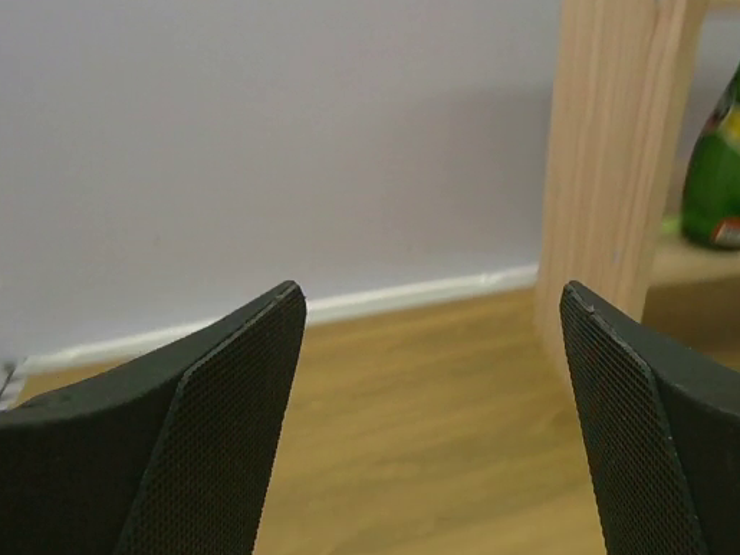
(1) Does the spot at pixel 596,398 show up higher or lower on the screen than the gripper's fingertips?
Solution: lower
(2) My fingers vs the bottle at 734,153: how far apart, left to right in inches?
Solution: right by 8.8 inches
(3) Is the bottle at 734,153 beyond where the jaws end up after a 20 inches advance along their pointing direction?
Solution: no
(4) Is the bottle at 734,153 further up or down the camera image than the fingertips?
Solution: up
